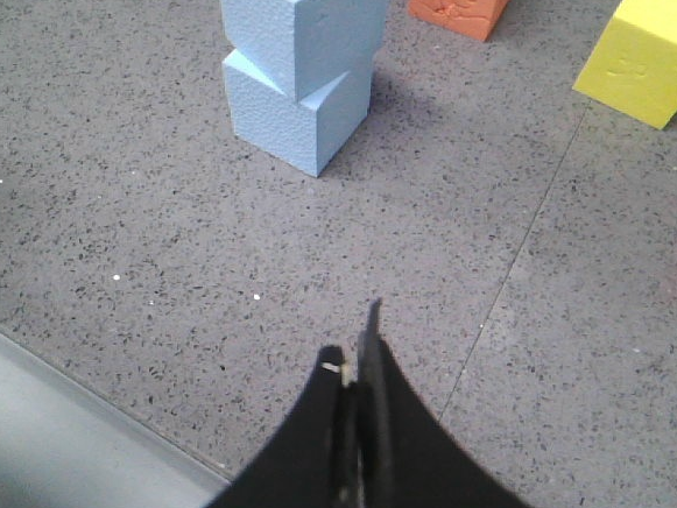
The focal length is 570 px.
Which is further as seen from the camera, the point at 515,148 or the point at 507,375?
the point at 515,148

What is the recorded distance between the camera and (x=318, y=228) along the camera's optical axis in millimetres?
321

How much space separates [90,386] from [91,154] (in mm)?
138

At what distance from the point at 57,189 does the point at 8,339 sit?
88 millimetres

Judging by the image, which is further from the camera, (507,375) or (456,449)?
(507,375)

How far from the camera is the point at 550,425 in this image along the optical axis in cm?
27.6

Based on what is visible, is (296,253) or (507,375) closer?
(507,375)

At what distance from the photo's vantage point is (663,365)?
0.292 metres

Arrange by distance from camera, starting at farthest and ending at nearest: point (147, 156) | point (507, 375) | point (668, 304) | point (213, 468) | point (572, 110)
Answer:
point (572, 110), point (147, 156), point (668, 304), point (507, 375), point (213, 468)

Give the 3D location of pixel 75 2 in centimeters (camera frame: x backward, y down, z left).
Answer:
(-39.7, -17.4, 18.3)

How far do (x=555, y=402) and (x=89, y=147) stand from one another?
291 mm

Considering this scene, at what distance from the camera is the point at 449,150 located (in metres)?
0.351

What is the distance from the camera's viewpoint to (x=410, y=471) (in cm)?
7.2

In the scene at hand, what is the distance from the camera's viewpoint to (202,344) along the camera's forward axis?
287 mm

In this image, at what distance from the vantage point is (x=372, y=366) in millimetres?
102

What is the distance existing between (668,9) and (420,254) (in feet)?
0.680

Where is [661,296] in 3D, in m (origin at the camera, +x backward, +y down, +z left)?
(-0.311, 0.023, -0.174)

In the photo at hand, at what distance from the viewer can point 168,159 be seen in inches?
13.35

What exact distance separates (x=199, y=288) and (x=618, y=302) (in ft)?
0.727

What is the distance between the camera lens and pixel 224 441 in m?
0.266

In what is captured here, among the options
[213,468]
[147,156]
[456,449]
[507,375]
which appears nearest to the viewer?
[456,449]

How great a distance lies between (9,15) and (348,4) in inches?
10.47

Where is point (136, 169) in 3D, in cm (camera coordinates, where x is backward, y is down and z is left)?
(-33.4, -4.9, 11.7)
